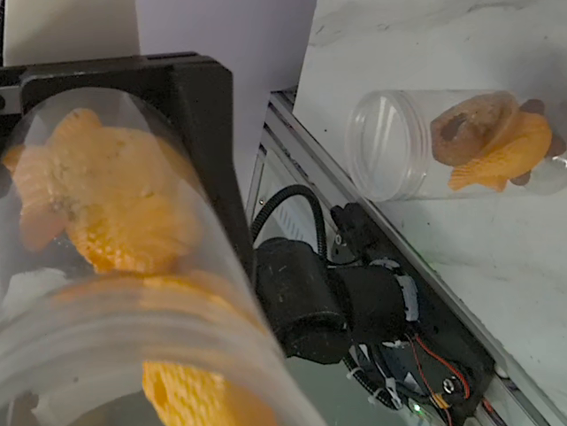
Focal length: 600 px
deeper of pixel x=366, y=385 and pixel x=34, y=4: pixel x=366, y=385
nearer item, pixel x=259, y=64 vs pixel x=528, y=251: pixel x=528, y=251
depth to pixel x=371, y=161 (mm): 400
